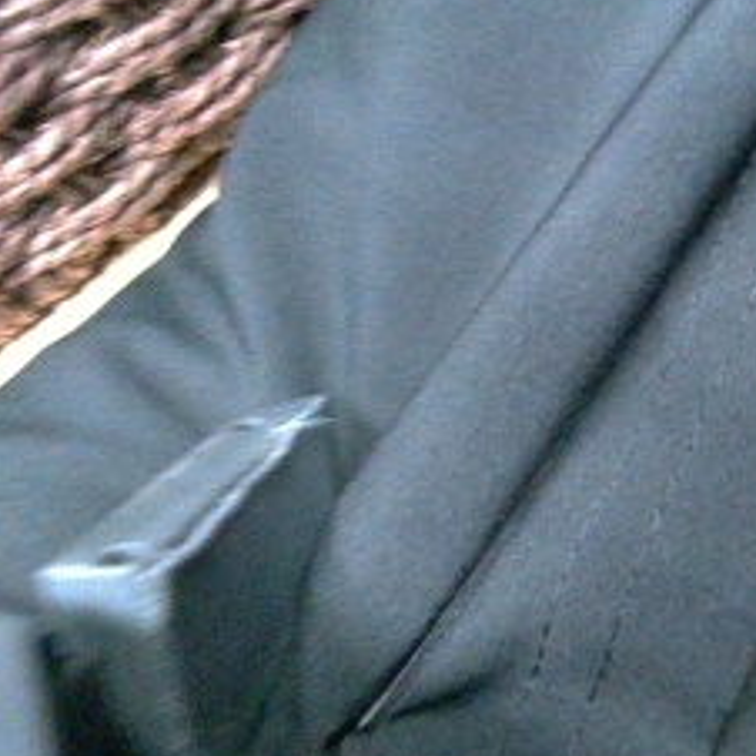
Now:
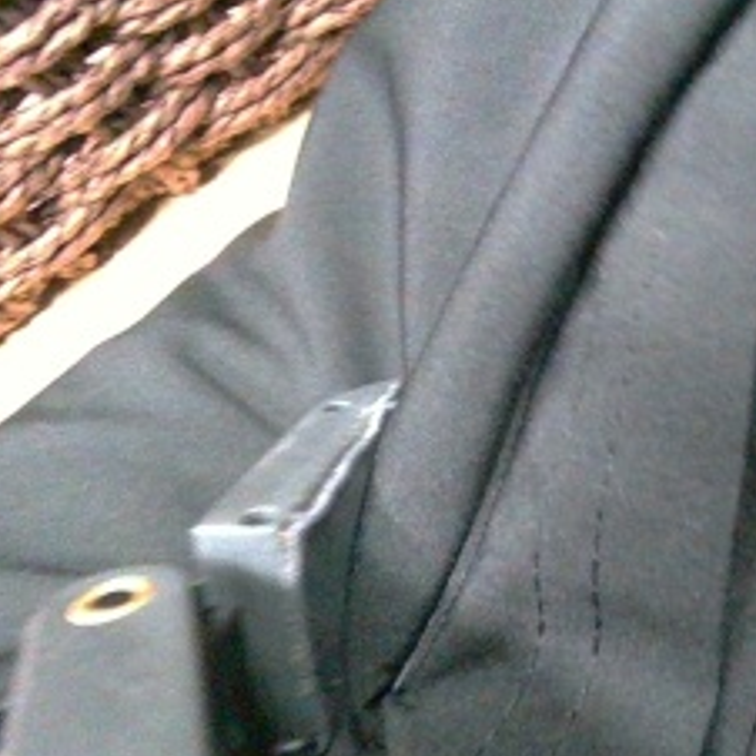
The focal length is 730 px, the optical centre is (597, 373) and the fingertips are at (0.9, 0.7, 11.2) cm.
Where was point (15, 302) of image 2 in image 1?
[71, 267]
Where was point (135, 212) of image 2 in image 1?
[201, 167]
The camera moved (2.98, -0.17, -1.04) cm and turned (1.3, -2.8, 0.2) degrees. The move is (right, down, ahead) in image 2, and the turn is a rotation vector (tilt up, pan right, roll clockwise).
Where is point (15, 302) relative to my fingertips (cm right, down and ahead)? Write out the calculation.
In image 1: (71, 267)
Lens distortion: small
Corrected for the turn = (71, 267) rotated by (-1.3, 2.8, -0.2) degrees = (124, 289)
Disparity in x = 124 - 15 = 109 px
Pixels from centre = 124 - 597 = -473 px
Depth = (focal length * move right - pixels from centre * move ahead) / disparity = (730 * 2.98 - (-473) * (-1.04)) / 109 = (2175.4 - 491.92) / 109 = 1683.48 / 109 = 15.4 cm
Right of the camera = (x - centre x) * depth / focal length = (15 - 597) * 15.4 / 730 = -12.3 cm
Down from the camera = (y - centre y) * depth / focal length = (302 - 373) * 15.4 / 730 = -1.5 cm
From the fingertips = (right, down, depth) - fingertips = (-12.3, -1.5, 15.4) - (0.9, 0.7, 11.2) = (-13.2, -2.2, 4.2) cm
Between the fingers? no
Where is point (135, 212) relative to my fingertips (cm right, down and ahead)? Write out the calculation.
In image 1: (201, 167)
Lens distortion: small
Corrected for the turn = (201, 167) rotated by (-1.3, 2.8, -0.2) degrees = (248, 191)
Disparity in x = 248 - 135 = 113 px
Pixels from centre = 248 - 597 = -349 px
Depth = (focal length * move right - pixels from centre * move ahead) / disparity = (730 * 2.98 - (-349) * (-1.04)) / 113 = (2175.4 - 362.96) / 113 = 1812.44 / 113 = 16.0 cm
Right of the camera = (x - centre x) * depth / focal length = (135 - 597) * 16.0 / 730 = -10.1 cm
Down from the camera = (y - centre y) * depth / focal length = (212 - 373) * 16.0 / 730 = -3.5 cm
From the fingertips = (right, down, depth) - fingertips = (-10.1, -3.5, 16.0) - (0.9, 0.7, 11.2) = (-11.0, -4.2, 4.8) cm
Between the fingers? no
